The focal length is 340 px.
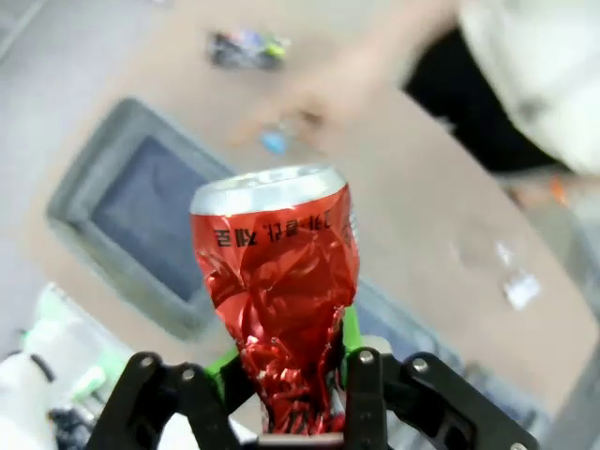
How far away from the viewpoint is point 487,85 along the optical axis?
0.51 m

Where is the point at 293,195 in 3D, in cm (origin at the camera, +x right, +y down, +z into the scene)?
(-0.1, -1.0, 9.1)

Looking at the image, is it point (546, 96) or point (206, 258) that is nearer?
point (206, 258)

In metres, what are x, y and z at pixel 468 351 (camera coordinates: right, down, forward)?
(0.314, 0.218, 0.556)

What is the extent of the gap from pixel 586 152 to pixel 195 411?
0.58 metres

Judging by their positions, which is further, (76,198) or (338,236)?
(76,198)

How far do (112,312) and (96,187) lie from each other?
195 millimetres

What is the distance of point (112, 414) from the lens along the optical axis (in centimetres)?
7.9

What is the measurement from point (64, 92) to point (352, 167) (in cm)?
140.6

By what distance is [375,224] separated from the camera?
0.53 metres

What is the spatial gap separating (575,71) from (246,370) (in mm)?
526

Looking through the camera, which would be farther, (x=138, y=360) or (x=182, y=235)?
(x=182, y=235)

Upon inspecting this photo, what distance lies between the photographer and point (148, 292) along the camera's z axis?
469 mm

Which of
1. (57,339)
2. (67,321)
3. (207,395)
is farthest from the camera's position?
(67,321)

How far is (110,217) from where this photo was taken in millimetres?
465

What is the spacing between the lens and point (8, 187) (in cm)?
116.4

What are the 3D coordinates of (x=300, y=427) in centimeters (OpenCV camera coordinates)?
(0.1, 6.8, 10.7)

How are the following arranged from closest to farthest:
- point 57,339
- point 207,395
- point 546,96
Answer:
point 207,395, point 546,96, point 57,339

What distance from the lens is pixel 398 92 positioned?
1.729 feet

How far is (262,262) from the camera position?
0.09 meters

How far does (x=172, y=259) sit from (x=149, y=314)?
0.10 metres

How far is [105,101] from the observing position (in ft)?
1.51

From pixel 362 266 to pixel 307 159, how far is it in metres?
0.18
